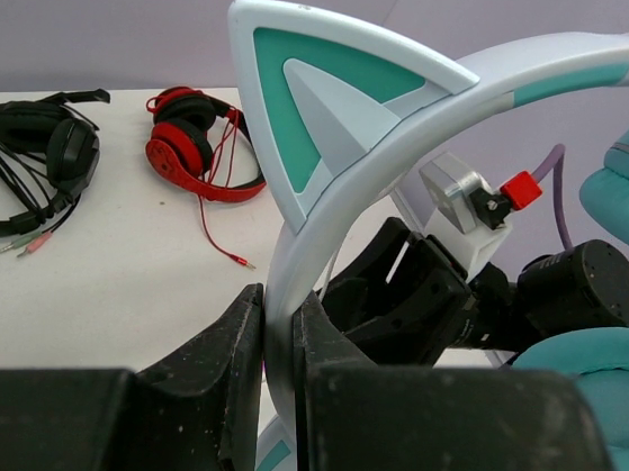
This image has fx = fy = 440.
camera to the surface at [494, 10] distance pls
Estimated at 26 inches.

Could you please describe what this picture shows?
A black gripper holds a white and teal cat-ear headset above a white table where a black headset and red headphones lie, with another robot arm at the right.

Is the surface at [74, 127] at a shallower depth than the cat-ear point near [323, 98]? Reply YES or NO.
NO

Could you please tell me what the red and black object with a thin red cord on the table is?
It is a pair of headphones.

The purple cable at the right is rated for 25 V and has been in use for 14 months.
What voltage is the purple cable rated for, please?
The purple cable is rated for 25 V.

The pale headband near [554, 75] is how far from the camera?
The camera is 4 inches from the pale headband near [554, 75].

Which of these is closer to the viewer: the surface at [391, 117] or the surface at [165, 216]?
Going with the surface at [391, 117].

